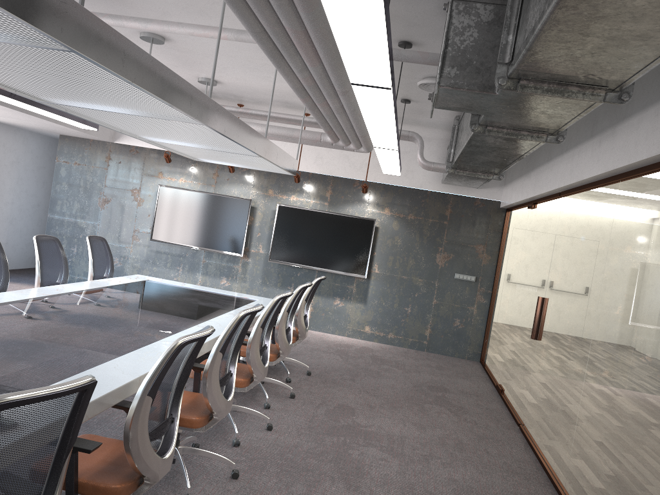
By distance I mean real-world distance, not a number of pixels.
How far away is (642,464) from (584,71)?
2.12 m

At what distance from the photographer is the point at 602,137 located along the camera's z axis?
438cm

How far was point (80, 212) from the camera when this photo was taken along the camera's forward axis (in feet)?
32.3

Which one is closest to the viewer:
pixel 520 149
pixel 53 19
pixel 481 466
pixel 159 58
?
pixel 53 19

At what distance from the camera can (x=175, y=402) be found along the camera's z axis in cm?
285

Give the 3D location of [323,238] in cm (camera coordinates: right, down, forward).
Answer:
(-10, -15, 915)

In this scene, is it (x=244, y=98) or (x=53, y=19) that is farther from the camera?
(x=244, y=98)

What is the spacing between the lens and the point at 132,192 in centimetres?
971

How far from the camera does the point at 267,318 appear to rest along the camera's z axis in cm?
434

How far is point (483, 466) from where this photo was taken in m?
4.64

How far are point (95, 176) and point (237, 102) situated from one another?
300cm

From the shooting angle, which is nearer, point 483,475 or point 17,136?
point 483,475

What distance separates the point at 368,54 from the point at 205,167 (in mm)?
7519

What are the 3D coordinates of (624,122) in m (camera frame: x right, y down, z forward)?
(2.04, -0.87, 3.95)

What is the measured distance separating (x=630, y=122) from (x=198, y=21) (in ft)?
12.0

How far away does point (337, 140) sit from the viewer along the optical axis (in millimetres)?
7248

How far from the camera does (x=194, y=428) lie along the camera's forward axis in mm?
3578

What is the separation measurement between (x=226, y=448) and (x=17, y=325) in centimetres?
167

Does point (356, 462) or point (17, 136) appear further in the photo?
point (17, 136)

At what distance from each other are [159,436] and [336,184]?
692cm

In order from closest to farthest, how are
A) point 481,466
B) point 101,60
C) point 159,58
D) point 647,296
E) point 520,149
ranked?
point 101,60
point 647,296
point 481,466
point 520,149
point 159,58

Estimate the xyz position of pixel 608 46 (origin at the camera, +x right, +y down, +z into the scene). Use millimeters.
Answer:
(1193, -862, 2445)

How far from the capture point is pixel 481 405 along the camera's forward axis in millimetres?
6467
